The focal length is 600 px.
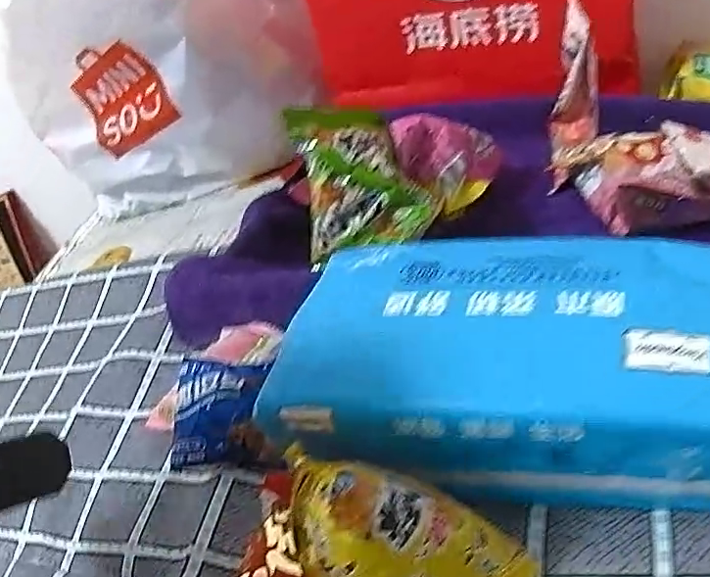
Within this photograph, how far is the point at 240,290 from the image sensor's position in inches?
11.52

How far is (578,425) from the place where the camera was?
0.153 m

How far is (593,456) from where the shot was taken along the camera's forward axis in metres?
0.159

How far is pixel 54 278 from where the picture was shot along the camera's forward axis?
440 millimetres

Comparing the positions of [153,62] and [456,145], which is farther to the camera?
[153,62]

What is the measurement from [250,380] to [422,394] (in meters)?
0.102

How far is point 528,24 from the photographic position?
376mm

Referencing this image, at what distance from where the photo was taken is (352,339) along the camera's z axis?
0.652 ft

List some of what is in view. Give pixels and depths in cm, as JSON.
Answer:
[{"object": "blue tissue box", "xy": [519, 370], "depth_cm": 16.7}, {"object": "green packet", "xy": [355, 196], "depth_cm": 25.8}, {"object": "blue packet", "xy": [212, 410], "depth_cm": 24.1}, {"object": "white plastic bag", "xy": [118, 69], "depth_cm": 43.8}, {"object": "yellow packet", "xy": [416, 556], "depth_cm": 14.4}]

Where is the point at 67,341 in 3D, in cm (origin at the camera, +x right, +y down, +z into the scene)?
(-20.1, 2.4, 38.6)

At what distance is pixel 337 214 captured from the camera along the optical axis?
265mm

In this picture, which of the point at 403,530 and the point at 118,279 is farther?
the point at 118,279

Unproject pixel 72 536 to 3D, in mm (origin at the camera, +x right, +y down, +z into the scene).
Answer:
(-139, 104, 248)

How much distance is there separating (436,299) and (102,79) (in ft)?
1.280

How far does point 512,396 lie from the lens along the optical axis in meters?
0.162

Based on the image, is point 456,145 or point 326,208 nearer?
point 326,208

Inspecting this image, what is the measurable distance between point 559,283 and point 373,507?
9.6cm

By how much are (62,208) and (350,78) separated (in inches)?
20.87
